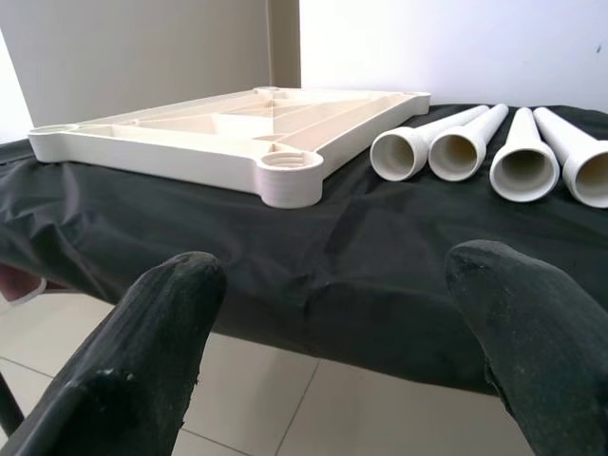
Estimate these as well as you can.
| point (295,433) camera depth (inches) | 34.1 |
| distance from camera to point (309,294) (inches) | 9.0 |
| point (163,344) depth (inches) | 2.7 |
